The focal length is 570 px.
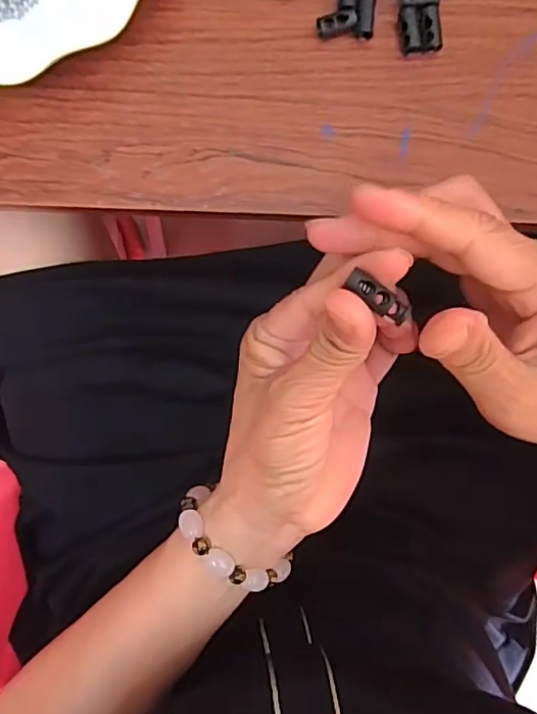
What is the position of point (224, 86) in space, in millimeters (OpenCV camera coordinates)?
(-21, -131, 289)

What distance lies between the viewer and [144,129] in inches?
11.27

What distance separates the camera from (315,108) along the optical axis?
11.44 inches

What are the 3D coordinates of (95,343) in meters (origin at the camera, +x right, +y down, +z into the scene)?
(-0.112, -0.008, 0.376)

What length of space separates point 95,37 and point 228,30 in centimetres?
6.3

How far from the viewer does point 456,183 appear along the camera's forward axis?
237 millimetres

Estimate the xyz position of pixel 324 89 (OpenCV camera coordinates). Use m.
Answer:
(0.028, -0.131, 0.290)

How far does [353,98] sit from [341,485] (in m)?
0.190

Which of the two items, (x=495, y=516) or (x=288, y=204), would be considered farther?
(x=495, y=516)

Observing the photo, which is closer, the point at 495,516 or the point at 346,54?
the point at 346,54

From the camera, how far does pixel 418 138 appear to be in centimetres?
29.1

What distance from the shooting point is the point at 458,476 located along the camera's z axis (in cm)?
40.8

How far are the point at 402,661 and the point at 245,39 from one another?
311 mm

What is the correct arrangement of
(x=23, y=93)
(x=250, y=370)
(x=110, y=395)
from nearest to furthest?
(x=250, y=370)
(x=23, y=93)
(x=110, y=395)

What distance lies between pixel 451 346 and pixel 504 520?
274 mm

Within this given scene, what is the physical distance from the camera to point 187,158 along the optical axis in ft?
0.943

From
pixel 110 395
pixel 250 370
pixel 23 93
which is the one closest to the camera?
pixel 250 370

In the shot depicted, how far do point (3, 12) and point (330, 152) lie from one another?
0.158m

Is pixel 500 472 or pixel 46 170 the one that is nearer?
pixel 46 170

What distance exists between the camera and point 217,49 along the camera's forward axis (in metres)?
0.289

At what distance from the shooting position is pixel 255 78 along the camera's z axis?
0.290m

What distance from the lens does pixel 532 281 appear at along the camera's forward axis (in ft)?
0.663

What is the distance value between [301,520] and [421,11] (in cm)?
24.8
